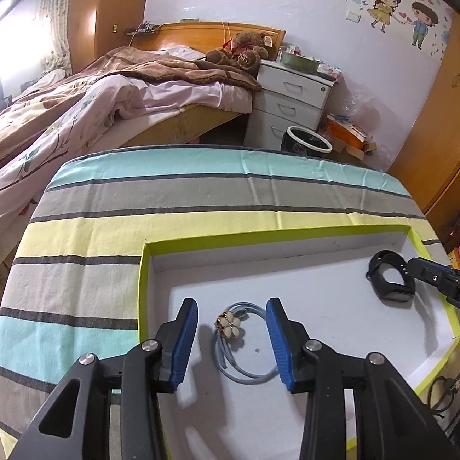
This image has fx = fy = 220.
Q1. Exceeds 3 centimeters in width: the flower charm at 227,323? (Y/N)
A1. N

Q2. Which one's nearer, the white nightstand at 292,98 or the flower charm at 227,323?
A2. flower charm

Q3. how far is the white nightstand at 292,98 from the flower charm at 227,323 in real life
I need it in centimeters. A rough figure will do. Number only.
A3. 119

